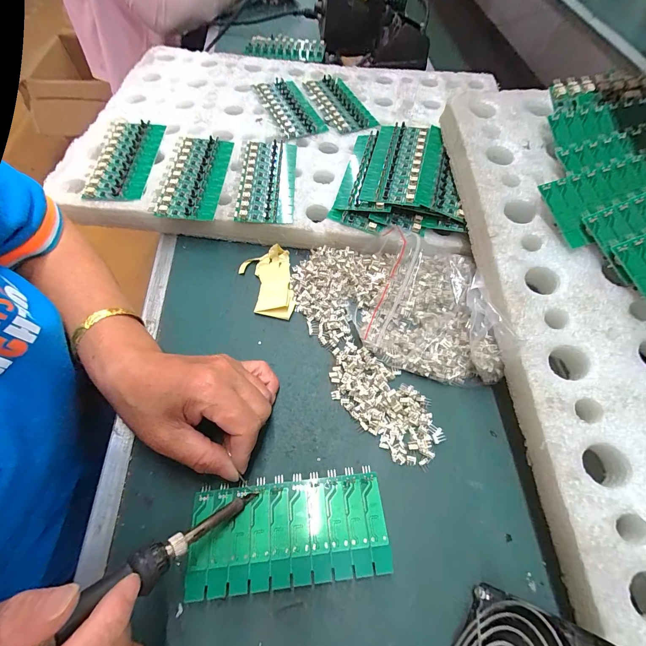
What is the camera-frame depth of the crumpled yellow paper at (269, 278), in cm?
32.6
